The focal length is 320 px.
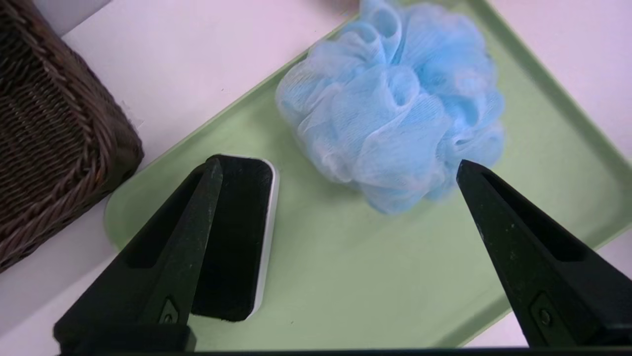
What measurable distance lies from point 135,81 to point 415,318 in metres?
0.33

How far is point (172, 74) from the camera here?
0.30 meters

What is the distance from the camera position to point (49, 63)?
192 mm

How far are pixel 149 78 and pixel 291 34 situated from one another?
0.14m

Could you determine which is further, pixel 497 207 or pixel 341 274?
pixel 341 274

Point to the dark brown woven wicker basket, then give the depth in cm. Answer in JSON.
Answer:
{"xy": [50, 139], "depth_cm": 28.9}

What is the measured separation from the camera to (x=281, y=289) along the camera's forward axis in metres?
0.27

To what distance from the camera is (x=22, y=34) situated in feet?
0.64

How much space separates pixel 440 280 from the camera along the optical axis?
0.26 m

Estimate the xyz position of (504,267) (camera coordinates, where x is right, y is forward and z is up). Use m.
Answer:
(0.057, 0.095, -0.026)

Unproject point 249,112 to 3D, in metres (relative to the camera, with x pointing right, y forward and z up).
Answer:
(-0.059, 0.288, 0.061)

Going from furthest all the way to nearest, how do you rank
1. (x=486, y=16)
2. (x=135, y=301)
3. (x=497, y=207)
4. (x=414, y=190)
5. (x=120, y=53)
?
(x=120, y=53), (x=486, y=16), (x=414, y=190), (x=497, y=207), (x=135, y=301)

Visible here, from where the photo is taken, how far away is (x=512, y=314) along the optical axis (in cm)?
25.2

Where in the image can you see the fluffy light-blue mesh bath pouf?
[395, 103]

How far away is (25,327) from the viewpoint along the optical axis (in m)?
0.29

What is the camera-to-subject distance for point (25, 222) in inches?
7.58

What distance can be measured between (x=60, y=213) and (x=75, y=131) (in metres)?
0.13

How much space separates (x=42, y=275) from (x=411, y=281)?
0.33m

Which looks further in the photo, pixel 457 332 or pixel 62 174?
pixel 62 174
